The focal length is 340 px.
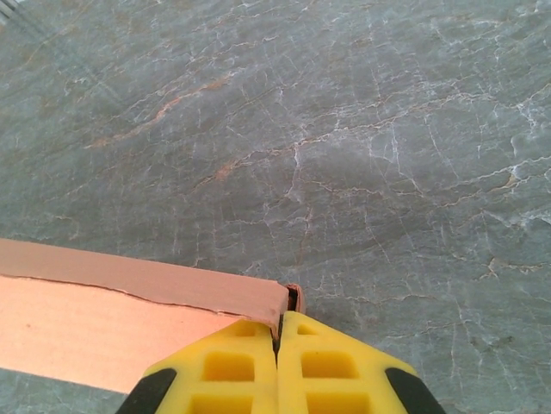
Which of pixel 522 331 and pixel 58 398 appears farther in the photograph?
pixel 58 398

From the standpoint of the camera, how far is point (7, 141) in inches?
16.66

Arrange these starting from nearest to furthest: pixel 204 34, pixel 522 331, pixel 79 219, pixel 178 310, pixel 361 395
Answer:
1. pixel 361 395
2. pixel 178 310
3. pixel 522 331
4. pixel 79 219
5. pixel 204 34

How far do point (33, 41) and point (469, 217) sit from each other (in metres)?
0.641

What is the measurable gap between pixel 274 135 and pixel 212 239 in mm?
94

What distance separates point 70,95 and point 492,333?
481mm

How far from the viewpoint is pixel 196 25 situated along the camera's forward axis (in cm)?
37.0

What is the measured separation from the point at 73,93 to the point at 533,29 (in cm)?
46.1

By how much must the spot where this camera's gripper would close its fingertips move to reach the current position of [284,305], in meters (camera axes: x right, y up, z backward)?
(0.001, 0.005, -0.006)

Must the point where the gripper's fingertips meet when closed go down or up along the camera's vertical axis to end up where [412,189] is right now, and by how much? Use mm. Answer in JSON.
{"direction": "up", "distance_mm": 44}

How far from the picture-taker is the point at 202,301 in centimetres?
9.9

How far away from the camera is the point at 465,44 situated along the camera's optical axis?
23.8cm

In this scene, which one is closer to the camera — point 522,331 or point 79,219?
point 522,331

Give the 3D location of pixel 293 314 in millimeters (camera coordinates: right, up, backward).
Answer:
(4, -29, -89)

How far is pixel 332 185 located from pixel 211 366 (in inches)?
6.94

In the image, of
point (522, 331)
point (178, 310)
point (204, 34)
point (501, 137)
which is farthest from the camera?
point (204, 34)

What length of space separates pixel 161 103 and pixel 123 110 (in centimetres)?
5.1

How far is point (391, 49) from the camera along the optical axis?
26.0 centimetres

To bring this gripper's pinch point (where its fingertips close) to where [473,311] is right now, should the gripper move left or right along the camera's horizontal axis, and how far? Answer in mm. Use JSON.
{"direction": "right", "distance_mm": 101}

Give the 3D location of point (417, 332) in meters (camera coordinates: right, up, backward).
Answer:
(0.074, -0.068, -0.179)

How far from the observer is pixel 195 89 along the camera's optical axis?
326mm

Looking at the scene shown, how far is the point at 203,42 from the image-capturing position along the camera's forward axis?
0.352 metres

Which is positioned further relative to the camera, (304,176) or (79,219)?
(79,219)

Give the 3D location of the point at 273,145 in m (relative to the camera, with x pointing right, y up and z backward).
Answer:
(-0.004, 0.046, -0.264)

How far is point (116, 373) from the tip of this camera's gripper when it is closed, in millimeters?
58

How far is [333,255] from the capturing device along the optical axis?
212 mm

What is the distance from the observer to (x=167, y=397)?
0.180 ft
